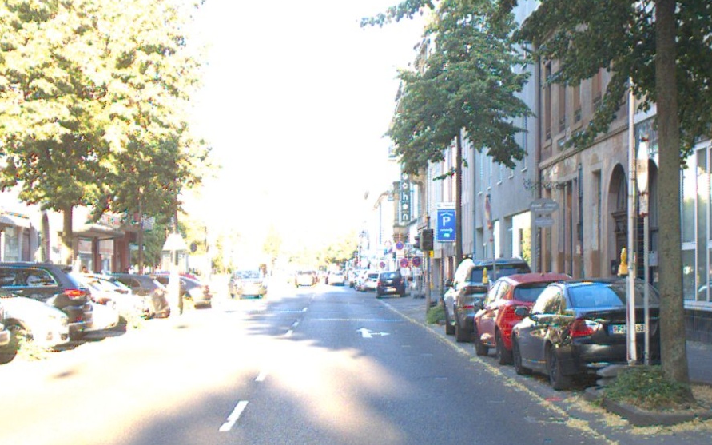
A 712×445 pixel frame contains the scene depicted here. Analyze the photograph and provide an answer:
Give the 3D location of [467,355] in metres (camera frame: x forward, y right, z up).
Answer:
(24.51, 2.13, -2.42)

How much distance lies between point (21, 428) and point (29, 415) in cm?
142

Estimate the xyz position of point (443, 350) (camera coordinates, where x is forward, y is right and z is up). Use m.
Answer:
(26.08, 1.78, -2.47)

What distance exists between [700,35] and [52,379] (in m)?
10.6

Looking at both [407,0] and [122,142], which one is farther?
[122,142]

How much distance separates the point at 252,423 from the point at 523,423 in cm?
288

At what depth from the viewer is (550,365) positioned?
17672 millimetres

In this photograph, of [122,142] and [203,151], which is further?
[203,151]

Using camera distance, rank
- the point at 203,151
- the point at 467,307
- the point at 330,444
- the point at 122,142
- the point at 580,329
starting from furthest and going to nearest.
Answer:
the point at 203,151 → the point at 122,142 → the point at 467,307 → the point at 580,329 → the point at 330,444

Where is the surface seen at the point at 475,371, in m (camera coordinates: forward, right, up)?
(20.60, 1.91, -2.27)

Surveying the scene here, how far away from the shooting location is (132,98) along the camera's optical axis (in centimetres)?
3307

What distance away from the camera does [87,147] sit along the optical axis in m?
37.9

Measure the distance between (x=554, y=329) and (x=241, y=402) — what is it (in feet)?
13.9

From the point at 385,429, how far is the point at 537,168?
30.7 m

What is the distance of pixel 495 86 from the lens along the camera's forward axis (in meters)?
39.0

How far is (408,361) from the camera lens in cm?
2260

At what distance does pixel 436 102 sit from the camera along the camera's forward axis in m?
37.2

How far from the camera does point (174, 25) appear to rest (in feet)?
113

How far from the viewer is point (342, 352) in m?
24.6

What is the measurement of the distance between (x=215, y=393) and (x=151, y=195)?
34.6 m

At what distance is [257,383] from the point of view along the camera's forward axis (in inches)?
699

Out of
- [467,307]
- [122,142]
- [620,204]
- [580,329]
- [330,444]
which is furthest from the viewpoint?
[122,142]

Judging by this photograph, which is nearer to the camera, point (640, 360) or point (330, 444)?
point (330, 444)
